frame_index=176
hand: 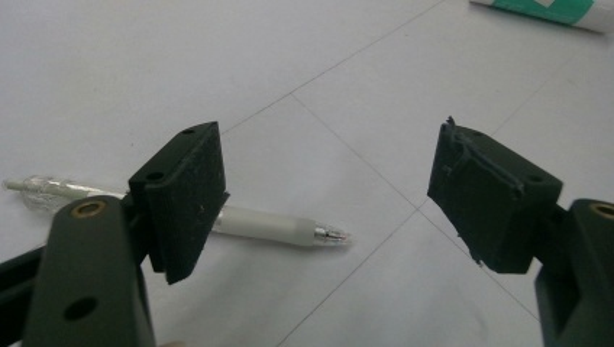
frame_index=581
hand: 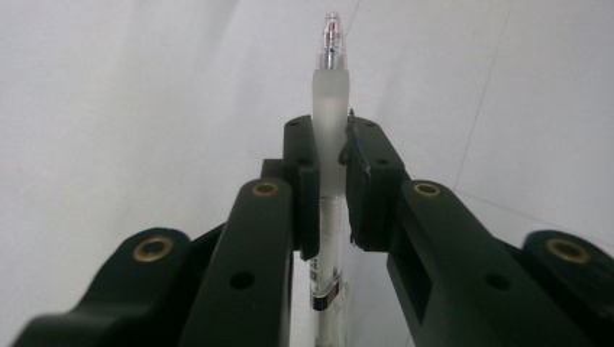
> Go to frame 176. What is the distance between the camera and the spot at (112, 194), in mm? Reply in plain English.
Looks like 138 mm.
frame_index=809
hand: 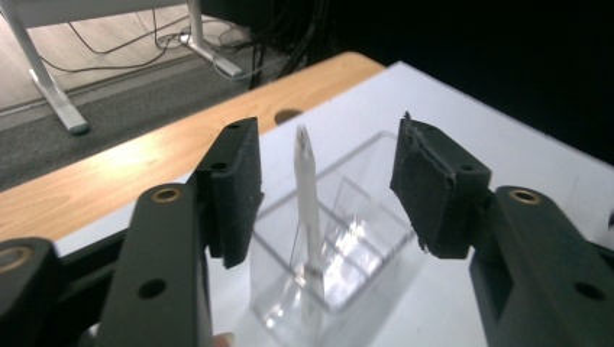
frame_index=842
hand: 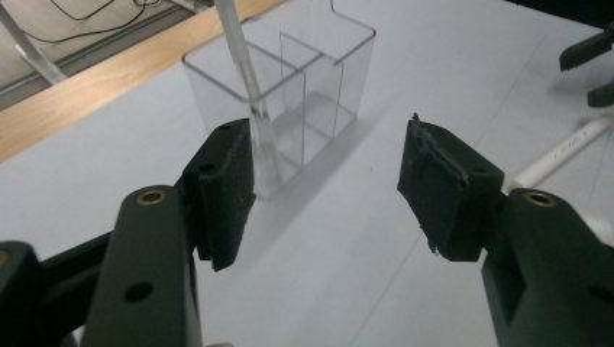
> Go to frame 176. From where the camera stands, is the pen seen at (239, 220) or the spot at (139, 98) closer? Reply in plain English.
Pretty sure it's the pen seen at (239, 220).
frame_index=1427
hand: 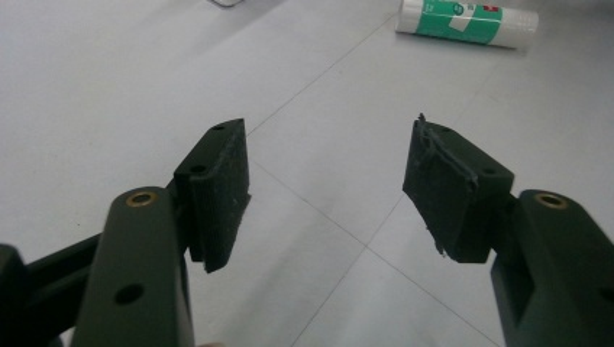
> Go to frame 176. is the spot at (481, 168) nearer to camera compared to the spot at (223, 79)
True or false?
True.
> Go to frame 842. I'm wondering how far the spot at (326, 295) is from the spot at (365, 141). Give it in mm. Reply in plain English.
approx 138 mm
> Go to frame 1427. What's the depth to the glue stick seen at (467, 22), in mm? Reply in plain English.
Approximately 227 mm.
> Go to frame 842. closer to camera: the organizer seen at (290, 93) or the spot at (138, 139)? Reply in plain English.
The organizer seen at (290, 93) is closer.
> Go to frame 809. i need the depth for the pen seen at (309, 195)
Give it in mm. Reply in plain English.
I'd estimate 169 mm.
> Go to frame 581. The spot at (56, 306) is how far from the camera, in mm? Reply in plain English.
Approximately 188 mm.
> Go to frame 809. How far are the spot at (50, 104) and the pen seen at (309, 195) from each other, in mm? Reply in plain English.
Somewhere around 1486 mm.
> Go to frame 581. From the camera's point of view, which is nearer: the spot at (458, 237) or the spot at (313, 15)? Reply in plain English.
The spot at (458, 237) is nearer.
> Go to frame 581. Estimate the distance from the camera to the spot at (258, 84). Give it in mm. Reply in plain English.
Somewhere near 202 mm.
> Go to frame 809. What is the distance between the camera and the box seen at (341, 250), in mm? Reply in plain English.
202 mm or so.
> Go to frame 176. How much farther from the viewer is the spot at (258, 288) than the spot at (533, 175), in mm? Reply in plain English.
About 51 mm further away.
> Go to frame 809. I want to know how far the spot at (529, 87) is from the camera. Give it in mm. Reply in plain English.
Its depth is about 832 mm.
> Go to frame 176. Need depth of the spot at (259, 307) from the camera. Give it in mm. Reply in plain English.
I'd say 123 mm.
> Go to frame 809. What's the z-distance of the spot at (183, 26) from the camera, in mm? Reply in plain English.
Roughly 1922 mm.
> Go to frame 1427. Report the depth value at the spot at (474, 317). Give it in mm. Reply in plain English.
I'd estimate 139 mm.
